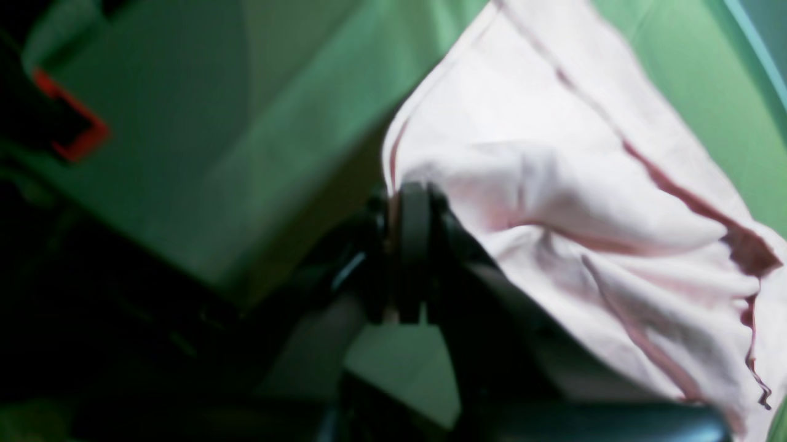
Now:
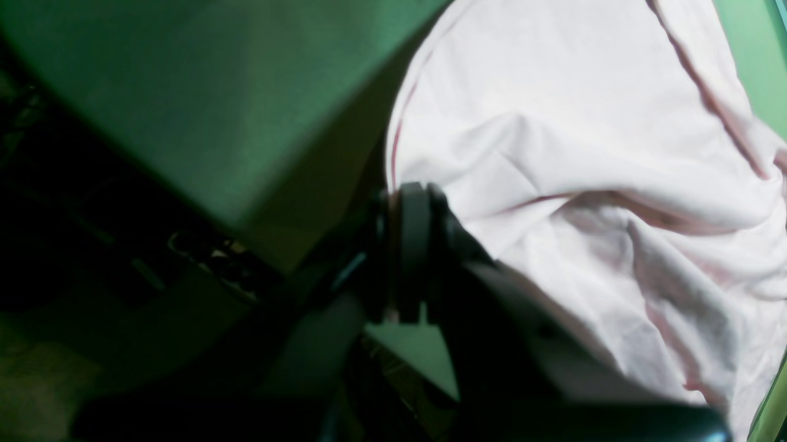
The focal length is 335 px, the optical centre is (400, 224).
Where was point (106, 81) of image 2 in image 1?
[156, 216]
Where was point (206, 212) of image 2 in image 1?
[229, 298]
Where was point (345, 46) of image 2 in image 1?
[320, 159]
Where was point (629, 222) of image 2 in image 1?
[587, 254]
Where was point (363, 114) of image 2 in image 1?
[340, 205]
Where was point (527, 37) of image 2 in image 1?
[463, 123]
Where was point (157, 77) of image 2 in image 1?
[189, 207]
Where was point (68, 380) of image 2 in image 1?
out of view
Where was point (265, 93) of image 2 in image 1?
[265, 204]
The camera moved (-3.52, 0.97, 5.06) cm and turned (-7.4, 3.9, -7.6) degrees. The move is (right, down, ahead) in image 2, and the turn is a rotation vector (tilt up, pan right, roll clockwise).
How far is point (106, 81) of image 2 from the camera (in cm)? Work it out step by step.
Match in image 1: (156, 216)
Lens distortion: small
With the camera's turn undone = (156, 216) rotated by (7.4, -3.9, 7.6) degrees = (121, 134)
Shift in y = 134 - 81 = 53 px
Pixels from centre = 134 - 224 = -90 px
Depth = (focal length * move down - pixels from centre * move ahead) / shift = (335 * 0.97 - (-90) * 5.06) / 53 = (324.95 - (-455.4)) / 53 = 780.35 / 53 = 14.7 cm
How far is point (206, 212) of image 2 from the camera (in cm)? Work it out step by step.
Match in image 1: (229, 298)
Lens distortion: small
With the camera's turn undone = (229, 298) rotated by (7.4, -3.9, 7.6) degrees = (197, 231)
Shift in y = 231 - 212 = 19 px
Pixels from centre = 231 - 224 = 7 px
Depth = (focal length * move down - pixels from centre * move ahead) / shift = (335 * 0.97 - 7 * 5.06) / 19 = (324.95 - 35.42) / 19 = 289.53 / 19 = 15.2 cm
